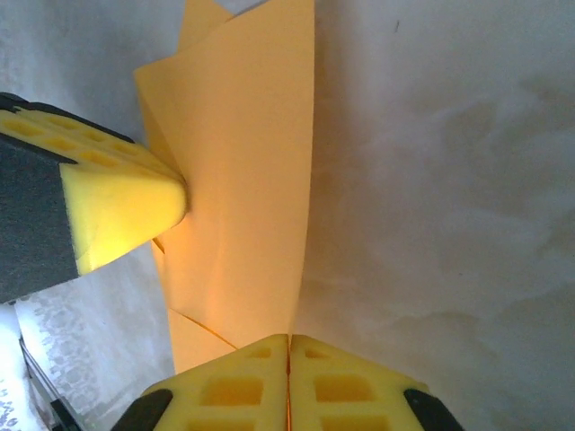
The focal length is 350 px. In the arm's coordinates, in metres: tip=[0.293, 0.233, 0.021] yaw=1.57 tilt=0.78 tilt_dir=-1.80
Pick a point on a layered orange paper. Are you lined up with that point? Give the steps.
Layered orange paper: at (226, 103)
Spot straight below the gripper: (317, 334)
Gap right in the image ≈ -0.031 m
Gap up in the image ≈ 0.063 m
Image right, in the arm's axes = (cos(yaw), sin(yaw)) = (cos(1.57), sin(1.57)) = (0.001, 1.000)
Image up, in the arm's axes = (-sin(yaw), cos(yaw)) = (-1.000, 0.001)
Move = gap right × image right + gap up × image up = -0.031 × (0.001, 1.000) + 0.063 × (-1.000, 0.001) = (-0.063, -0.031) m
New position = tip + move = (0.293, 0.233) + (-0.063, -0.031) = (0.230, 0.202) m
Length of the move = √((-0.063)² + (-0.031)²) = 0.070 m
Lined up (within 0.02 m)? 0.070 ≥ 0.02, so no
